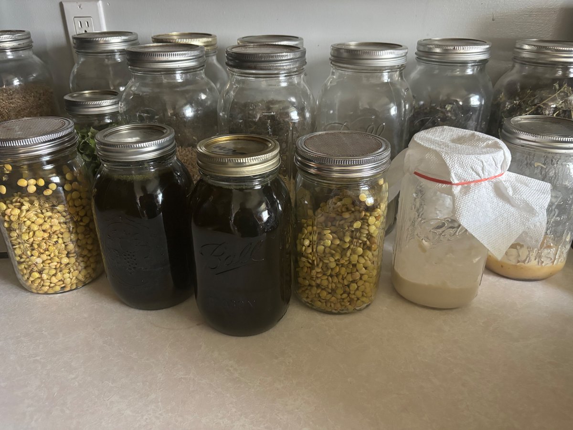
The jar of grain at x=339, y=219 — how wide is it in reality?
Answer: 8.5 cm, roughly.
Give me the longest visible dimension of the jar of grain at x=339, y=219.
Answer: Roughly 17.5 cm at its longest.
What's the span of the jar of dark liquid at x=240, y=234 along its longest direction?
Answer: I'd say 18.8 cm.
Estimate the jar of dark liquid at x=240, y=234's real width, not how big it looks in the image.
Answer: My estimate is 9.0 cm.
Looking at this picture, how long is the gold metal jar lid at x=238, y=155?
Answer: It comes to about 7.3 cm.
